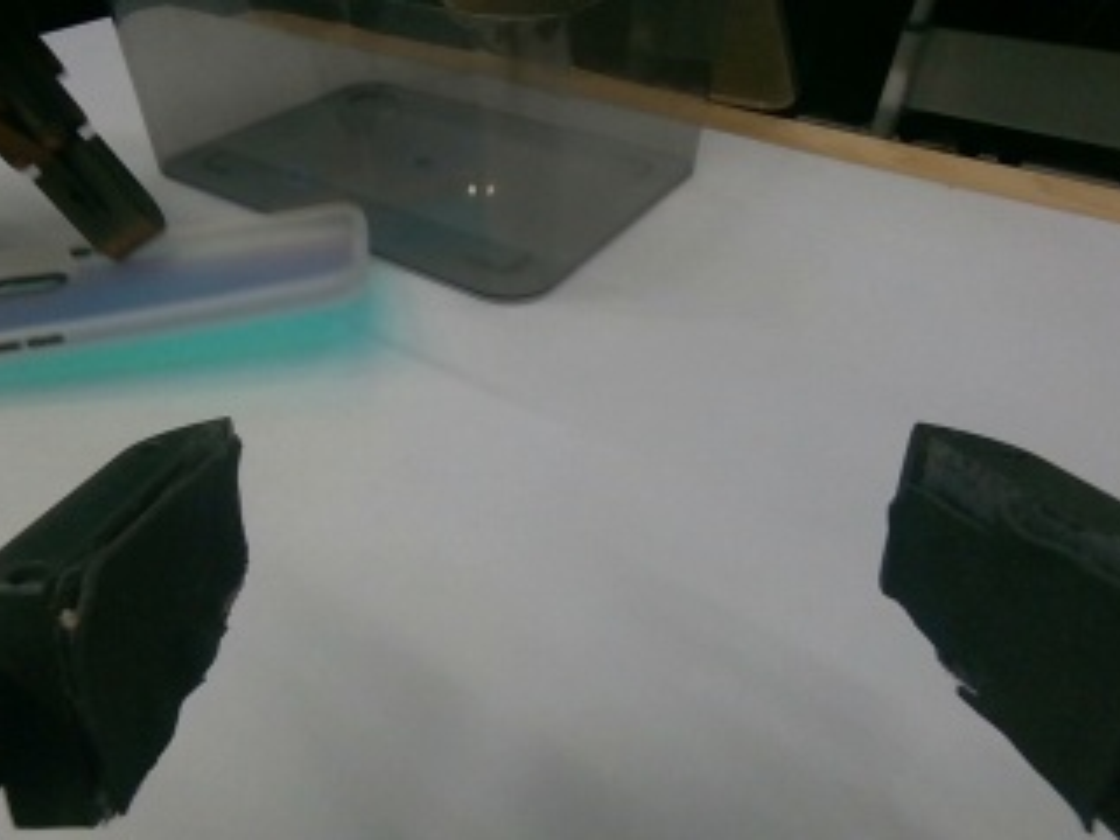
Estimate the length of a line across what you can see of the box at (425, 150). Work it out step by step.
Real size ≈ 25.0 cm
Opposite edges: (155, 150), (694, 150)
Size in the image = 694 - 155 = 539 px
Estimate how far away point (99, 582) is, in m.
0.062
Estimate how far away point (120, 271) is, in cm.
27.4
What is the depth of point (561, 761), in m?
0.157
